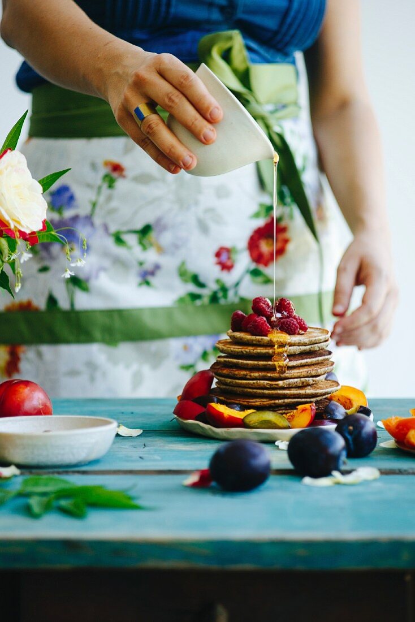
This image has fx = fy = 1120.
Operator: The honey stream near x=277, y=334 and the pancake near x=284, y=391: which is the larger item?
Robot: honey stream
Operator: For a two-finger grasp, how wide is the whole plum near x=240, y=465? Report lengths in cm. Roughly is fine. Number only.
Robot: 5
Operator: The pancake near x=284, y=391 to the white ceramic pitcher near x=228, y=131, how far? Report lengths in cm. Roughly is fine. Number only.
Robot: 25
